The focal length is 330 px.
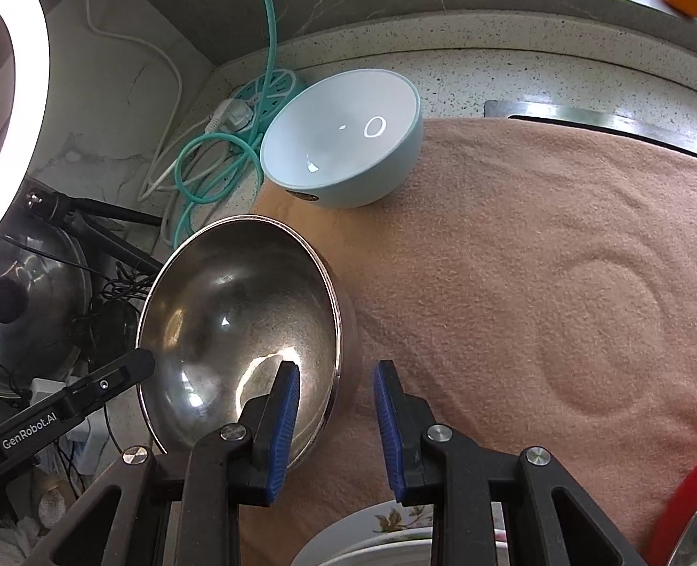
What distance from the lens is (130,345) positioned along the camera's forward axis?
1.104 feet

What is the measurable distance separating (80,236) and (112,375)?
17.2 cm

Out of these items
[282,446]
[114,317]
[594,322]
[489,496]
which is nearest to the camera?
[489,496]

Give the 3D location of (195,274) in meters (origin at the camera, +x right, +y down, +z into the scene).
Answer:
(-0.096, -0.006, 0.192)

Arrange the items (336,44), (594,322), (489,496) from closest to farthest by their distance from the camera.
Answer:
1. (489,496)
2. (594,322)
3. (336,44)

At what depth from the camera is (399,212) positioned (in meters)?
0.214

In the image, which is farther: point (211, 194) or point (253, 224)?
point (211, 194)

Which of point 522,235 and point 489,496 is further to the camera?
point 522,235

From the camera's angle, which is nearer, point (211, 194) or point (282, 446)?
point (282, 446)

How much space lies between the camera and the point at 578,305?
0.497ft

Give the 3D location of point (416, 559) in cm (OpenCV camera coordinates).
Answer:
(3.2, 12.5, 10.8)

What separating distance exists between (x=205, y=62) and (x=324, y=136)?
35.5 centimetres

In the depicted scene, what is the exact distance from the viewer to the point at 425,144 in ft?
0.738

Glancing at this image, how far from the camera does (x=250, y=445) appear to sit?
0.243 feet

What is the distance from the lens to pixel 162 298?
187 millimetres

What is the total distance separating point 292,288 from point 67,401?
0.137 m

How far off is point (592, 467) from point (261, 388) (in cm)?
20.0

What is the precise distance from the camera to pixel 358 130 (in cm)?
21.5

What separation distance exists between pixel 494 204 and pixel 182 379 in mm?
228

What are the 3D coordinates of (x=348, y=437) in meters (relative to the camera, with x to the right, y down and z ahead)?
(0.001, 0.092, 0.182)

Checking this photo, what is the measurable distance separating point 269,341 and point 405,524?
0.130m

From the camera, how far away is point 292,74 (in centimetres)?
33.6

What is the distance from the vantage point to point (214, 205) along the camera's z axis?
0.352 m
